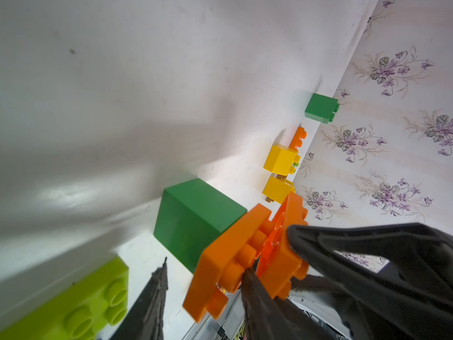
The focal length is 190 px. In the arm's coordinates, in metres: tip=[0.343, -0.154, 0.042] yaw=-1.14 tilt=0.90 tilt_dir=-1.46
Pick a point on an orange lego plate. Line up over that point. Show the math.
Orange lego plate: pixel (218, 260)
Spot straight below the gripper: (184, 258)
Error right in the image ≈ 0.000 m
Error up in the image ≈ 0.028 m
Image right, in the arm's axes = (cos(yaw), sin(yaw)) = (cos(-1.14), sin(-1.14)) = (0.418, -0.909)
Image up, in the arm's axes = (-sin(yaw), cos(yaw)) = (0.909, 0.418)
Move = error right * image right + error up * image up = 0.000 * (0.418, -0.909) + 0.028 * (0.909, 0.418) = (0.025, 0.012) m
New position = tip + move = (0.343, -0.154) + (0.025, 0.012) = (0.368, -0.142) m
Distance to move = sqrt(0.025^2 + 0.012^2) = 0.028 m
Lined up before moving (within 0.02 m)? 0.028 >= 0.02, so no
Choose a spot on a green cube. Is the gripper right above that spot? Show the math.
Green cube: pixel (194, 219)
Spot straight below the gripper: (184, 258)
Error right in the image ≈ 0.011 m
Error up in the image ≈ 0.020 m
Image right, in the arm's axes = (cos(yaw), sin(yaw)) = (cos(-1.14), sin(-1.14)) = (0.418, -0.909)
Image up, in the arm's axes = (-sin(yaw), cos(yaw)) = (0.909, 0.418)
Move = error right * image right + error up * image up = 0.011 * (0.418, -0.909) + 0.020 * (0.909, 0.418) = (0.023, -0.002) m
New position = tip + move = (0.343, -0.154) + (0.023, -0.002) = (0.366, -0.156) m
Distance to move = sqrt(0.023^2 + (-0.002)^2) = 0.023 m
Lined up (within 0.02 m)? 0.023 >= 0.02, so no
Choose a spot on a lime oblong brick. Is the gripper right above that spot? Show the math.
Lime oblong brick: pixel (75, 309)
Spot straight below the gripper: (184, 258)
Error right in the image ≈ -0.046 m
Error up in the image ≈ 0.011 m, after correcting for the viewing angle (in raw pixels, the point is below the landing spot)
Image right, in the arm's axes = (cos(yaw), sin(yaw)) = (cos(-1.14), sin(-1.14)) = (0.418, -0.909)
Image up, in the arm's axes = (-sin(yaw), cos(yaw)) = (0.909, 0.418)
Move = error right * image right + error up * image up = -0.046 * (0.418, -0.909) + 0.011 * (0.909, 0.418) = (-0.009, 0.046) m
New position = tip + move = (0.343, -0.154) + (-0.009, 0.046) = (0.334, -0.108) m
Distance to move = sqrt((-0.009)^2 + 0.046^2) = 0.047 m
Lined up (within 0.02 m)? 0.047 >= 0.02, so no
